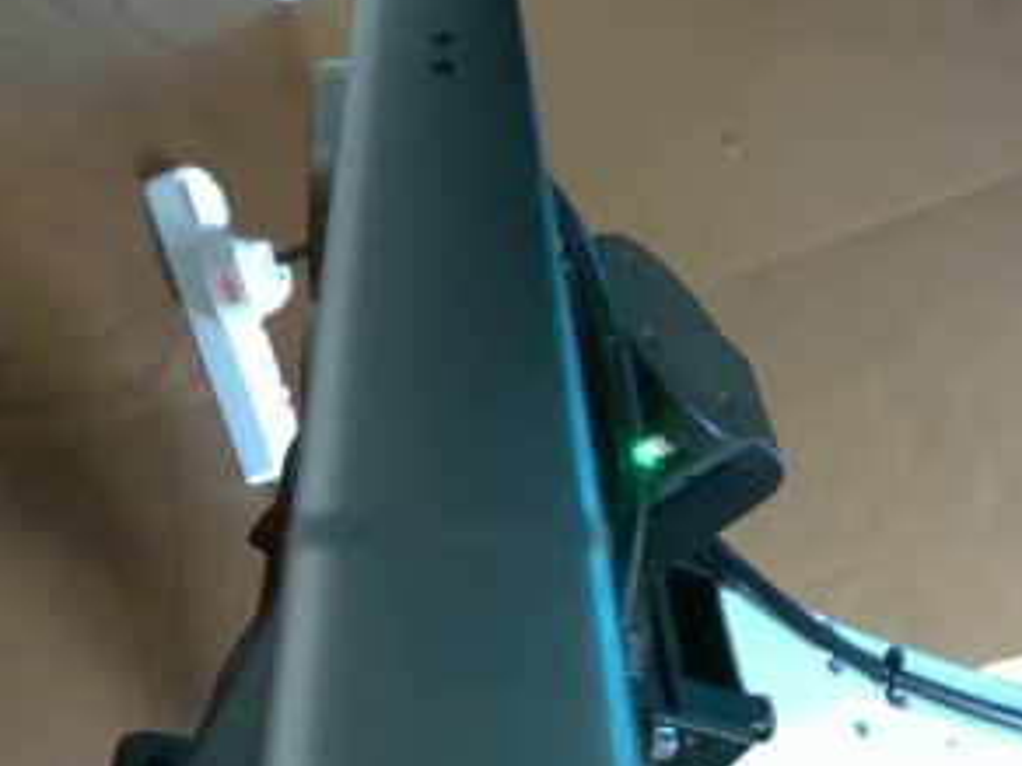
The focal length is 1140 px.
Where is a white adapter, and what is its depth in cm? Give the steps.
Position in the image: (236, 285)
Opposite edges: (193, 336), (285, 302)
Size in the image = sqrt((285 - 193)^2 + (336 - 302)^2) = 98 px
Actual size: about 6.3 cm
Distance from the camera = focal length * actual size / size in the image = 1140 * 6.3 / 98 = 73.3 cm
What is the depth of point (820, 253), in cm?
101.0
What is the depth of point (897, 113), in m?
0.991
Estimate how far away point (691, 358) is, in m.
0.266
